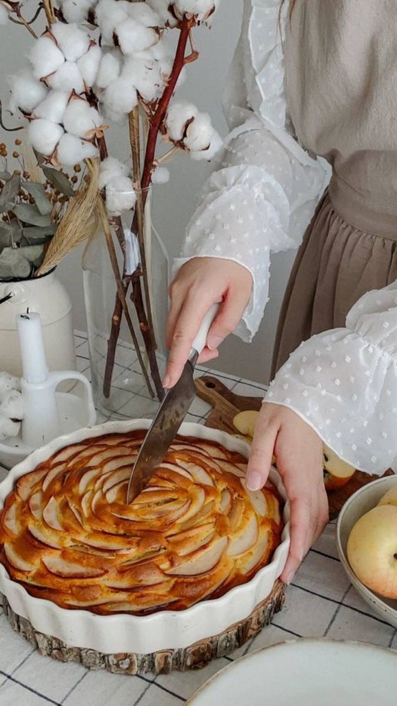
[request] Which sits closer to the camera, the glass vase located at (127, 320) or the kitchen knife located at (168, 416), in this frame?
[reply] The kitchen knife is nearer the lens.
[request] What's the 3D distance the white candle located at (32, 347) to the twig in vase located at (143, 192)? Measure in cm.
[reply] Looks like 20.1 centimeters.
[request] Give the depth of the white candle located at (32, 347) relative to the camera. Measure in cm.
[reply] The camera is 118.2 centimeters from the white candle located at (32, 347).
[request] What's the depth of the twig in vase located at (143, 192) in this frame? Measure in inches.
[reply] The camera is 47.1 inches from the twig in vase located at (143, 192).
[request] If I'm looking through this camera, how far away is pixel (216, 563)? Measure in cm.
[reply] I'd say 101.6 centimeters.
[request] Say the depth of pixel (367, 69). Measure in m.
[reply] Close to 1.228 meters.
